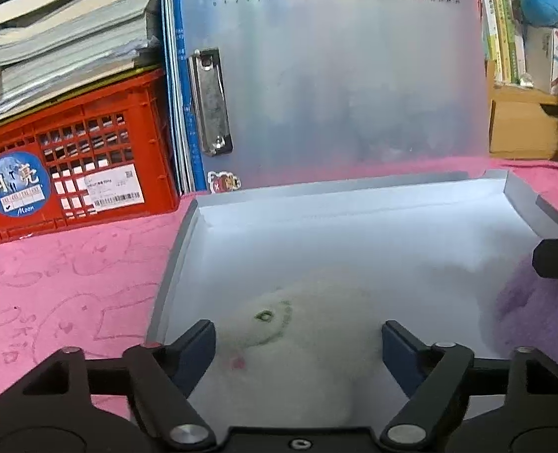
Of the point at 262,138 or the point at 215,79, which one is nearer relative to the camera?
the point at 215,79

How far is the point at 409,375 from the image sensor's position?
0.11 m

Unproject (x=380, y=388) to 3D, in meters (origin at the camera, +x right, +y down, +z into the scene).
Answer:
(0.053, 0.085, 0.177)

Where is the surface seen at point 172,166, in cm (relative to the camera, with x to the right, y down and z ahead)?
(-11.5, -6.4, 38.4)

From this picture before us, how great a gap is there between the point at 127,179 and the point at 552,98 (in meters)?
0.54

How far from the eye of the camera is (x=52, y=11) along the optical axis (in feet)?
0.86

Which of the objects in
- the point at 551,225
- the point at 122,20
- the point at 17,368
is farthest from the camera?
the point at 122,20

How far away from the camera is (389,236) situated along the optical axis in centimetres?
28.7

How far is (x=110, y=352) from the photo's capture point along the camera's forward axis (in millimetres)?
216

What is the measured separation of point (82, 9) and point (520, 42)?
550 millimetres

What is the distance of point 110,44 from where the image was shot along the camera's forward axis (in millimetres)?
283

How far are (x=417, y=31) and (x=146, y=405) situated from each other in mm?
399

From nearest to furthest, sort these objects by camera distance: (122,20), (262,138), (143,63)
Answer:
(122,20), (143,63), (262,138)

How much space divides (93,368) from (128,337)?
0.518ft

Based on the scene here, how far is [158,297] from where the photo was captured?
0.21 m

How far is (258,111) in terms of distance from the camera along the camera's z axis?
0.34m

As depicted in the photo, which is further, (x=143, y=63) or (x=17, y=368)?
(x=143, y=63)

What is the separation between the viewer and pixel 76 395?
0.07 m

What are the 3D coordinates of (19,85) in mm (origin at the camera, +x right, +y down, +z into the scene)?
(-262, -142, 284)

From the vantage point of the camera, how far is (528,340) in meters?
0.16

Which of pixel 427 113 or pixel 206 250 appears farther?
pixel 427 113

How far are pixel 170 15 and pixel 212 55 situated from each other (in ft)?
0.21

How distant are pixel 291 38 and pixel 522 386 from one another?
34.1cm
